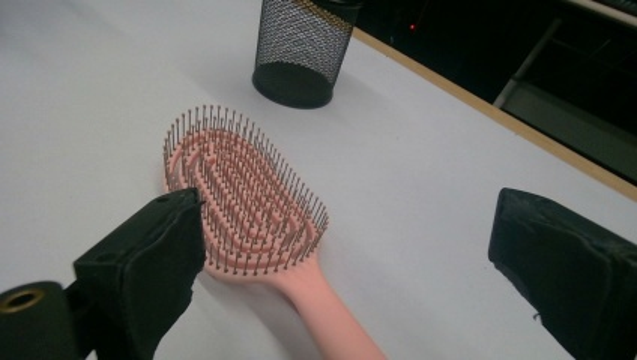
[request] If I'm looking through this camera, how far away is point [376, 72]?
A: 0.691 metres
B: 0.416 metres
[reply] B: 0.416 metres
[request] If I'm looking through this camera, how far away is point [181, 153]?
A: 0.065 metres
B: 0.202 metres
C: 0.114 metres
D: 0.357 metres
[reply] B: 0.202 metres
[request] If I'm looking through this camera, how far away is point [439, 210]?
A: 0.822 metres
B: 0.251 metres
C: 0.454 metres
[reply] B: 0.251 metres
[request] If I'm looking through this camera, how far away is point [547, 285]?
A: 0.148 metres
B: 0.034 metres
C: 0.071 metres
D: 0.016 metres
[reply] C: 0.071 metres
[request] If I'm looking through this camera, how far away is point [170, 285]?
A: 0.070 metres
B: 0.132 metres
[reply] A: 0.070 metres
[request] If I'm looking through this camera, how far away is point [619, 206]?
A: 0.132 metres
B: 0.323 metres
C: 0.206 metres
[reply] B: 0.323 metres
